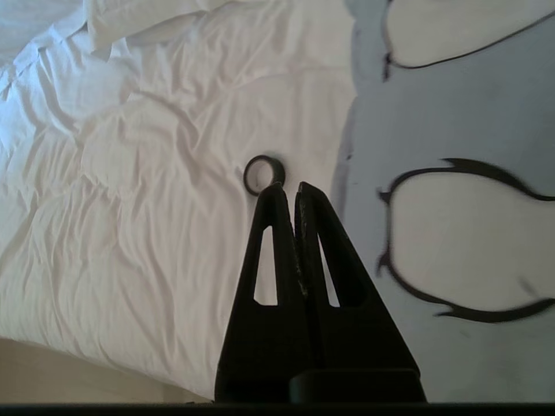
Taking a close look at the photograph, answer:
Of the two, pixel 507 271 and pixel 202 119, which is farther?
pixel 202 119

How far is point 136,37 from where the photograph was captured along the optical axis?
69.8 cm

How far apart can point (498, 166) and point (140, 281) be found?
0.527m

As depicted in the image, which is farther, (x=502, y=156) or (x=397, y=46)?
(x=397, y=46)

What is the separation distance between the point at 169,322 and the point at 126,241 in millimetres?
161

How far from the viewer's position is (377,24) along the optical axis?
23.2cm

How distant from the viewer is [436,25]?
19.3 cm

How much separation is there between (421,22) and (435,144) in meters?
0.071

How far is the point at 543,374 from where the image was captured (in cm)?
15.2

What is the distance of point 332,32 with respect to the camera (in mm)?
492

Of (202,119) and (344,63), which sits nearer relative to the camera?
(344,63)

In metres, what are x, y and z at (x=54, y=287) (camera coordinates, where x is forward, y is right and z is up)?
(0.676, -0.419, -0.149)

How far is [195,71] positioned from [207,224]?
26.1cm

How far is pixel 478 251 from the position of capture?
0.163 metres

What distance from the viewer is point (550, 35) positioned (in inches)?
5.90

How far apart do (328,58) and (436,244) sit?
37.3 cm

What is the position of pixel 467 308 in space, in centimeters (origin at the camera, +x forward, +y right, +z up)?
(16.6, 8.4, -4.5)

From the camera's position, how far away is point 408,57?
20.5 cm

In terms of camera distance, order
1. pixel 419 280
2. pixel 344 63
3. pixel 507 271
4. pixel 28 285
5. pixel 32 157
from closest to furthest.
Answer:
pixel 507 271 → pixel 419 280 → pixel 344 63 → pixel 28 285 → pixel 32 157

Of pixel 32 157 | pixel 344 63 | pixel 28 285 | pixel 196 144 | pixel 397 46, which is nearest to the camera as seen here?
pixel 397 46

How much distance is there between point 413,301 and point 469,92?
103 mm

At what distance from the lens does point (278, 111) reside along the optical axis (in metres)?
0.504

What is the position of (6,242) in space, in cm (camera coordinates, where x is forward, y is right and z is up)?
(79.0, -59.6, -7.6)
